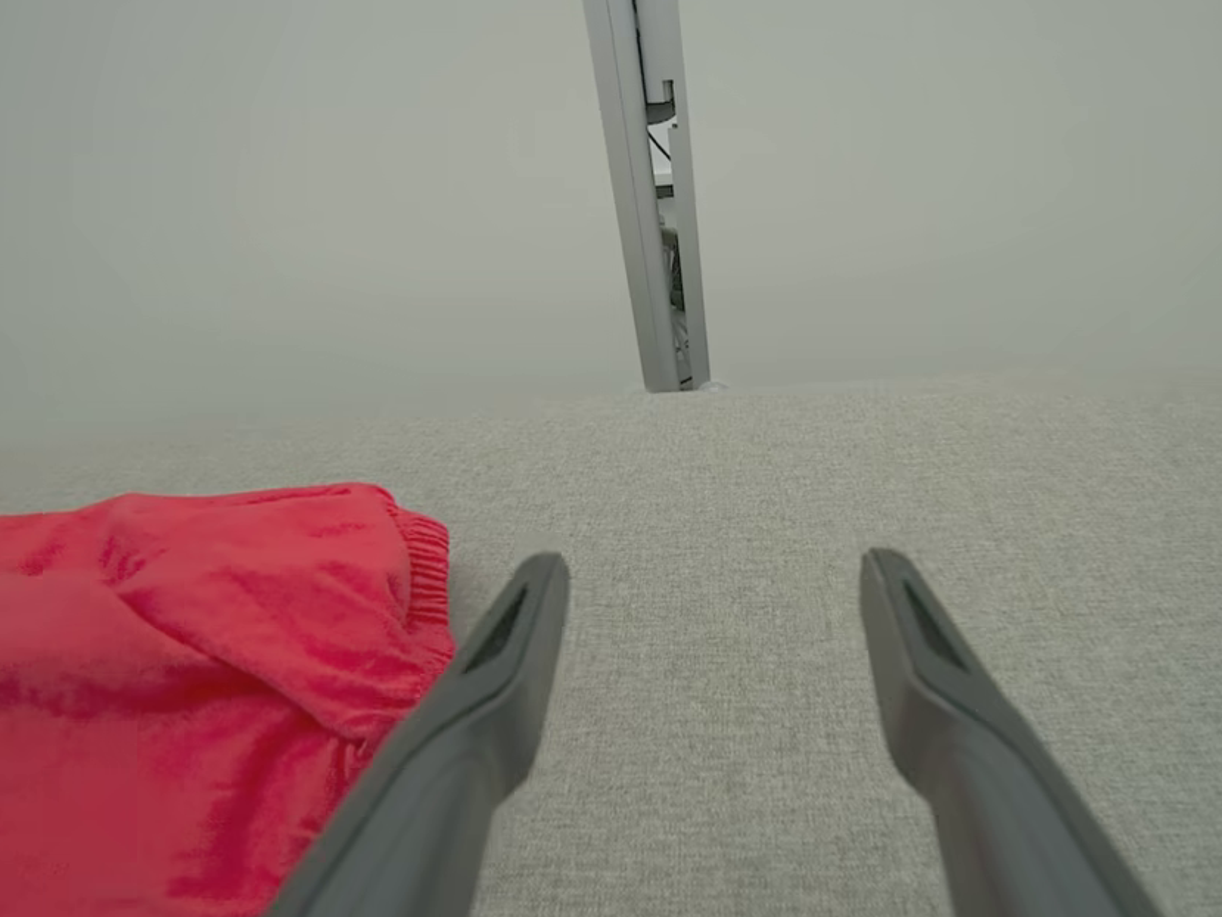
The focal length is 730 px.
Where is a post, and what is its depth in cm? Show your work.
Pixel: (644, 157)
Endpoints: (608, 157), (690, 149)
Span in pixels = sqrt((690 - 608)^2 + (157 - 149)^2) = 82 px
True span: about 7.0 cm
Depth = focal length * true span / span in pixels = 730 * 7.0 / 82 = 62.3 cm
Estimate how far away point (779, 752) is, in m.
0.196
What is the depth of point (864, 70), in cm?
57.3
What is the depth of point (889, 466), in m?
0.319
